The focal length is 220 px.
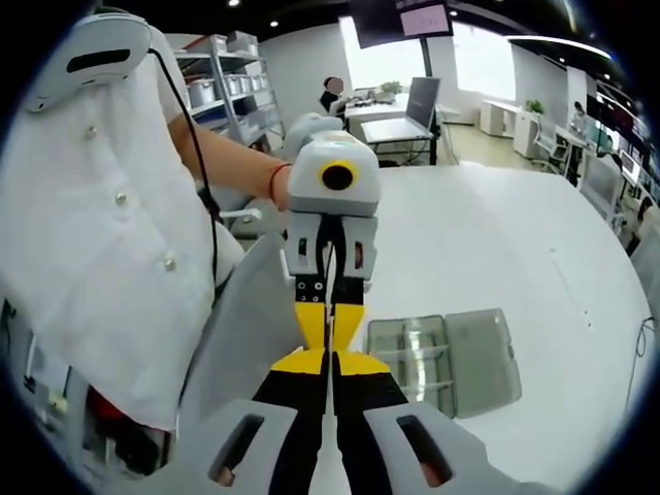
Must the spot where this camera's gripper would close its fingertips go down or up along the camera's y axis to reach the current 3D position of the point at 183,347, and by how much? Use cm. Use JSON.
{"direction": "down", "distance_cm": 4.0}

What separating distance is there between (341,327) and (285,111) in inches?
181.77

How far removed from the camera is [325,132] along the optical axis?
161mm

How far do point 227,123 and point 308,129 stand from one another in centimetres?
222.2

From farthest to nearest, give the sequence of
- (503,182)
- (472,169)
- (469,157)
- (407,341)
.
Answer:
(469,157) > (472,169) > (503,182) > (407,341)

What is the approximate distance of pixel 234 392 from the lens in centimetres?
21.0

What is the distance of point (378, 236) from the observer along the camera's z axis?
500 mm

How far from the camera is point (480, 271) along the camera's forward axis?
14.53 inches

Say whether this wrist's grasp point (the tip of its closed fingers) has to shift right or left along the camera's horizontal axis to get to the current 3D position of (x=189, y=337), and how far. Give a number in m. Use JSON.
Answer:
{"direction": "left", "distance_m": 0.159}

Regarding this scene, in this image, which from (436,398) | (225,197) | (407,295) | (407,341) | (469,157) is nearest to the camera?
(436,398)

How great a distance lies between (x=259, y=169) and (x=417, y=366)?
0.358 metres

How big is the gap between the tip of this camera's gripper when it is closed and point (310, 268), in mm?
65

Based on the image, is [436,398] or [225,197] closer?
[436,398]

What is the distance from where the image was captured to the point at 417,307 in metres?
0.352

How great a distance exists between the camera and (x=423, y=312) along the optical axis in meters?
0.342

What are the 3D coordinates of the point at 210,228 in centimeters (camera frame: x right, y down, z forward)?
(-15.3, -3.1, 24.9)

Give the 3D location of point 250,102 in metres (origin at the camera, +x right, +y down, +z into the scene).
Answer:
(-1.043, -1.933, 2.194)

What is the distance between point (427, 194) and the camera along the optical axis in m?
0.589

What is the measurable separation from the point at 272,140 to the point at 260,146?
3.358 ft

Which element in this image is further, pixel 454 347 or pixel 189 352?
pixel 454 347

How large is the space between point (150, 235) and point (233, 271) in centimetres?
14.7

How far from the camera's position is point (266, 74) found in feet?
7.782

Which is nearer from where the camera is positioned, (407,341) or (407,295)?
(407,341)

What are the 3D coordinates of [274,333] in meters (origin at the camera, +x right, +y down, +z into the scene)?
(-0.086, 0.124, 0.310)

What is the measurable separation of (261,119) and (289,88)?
158.9 centimetres

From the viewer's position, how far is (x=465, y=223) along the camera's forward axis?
0.475 metres

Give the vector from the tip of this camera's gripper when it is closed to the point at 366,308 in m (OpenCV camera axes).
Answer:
(0.059, 0.038, 0.248)
